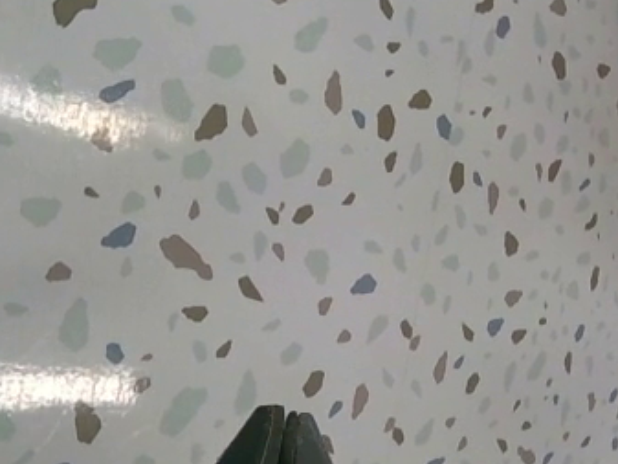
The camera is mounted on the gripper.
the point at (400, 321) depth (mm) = 417
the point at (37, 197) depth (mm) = 273
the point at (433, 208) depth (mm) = 426
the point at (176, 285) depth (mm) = 316
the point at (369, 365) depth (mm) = 404
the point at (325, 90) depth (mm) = 361
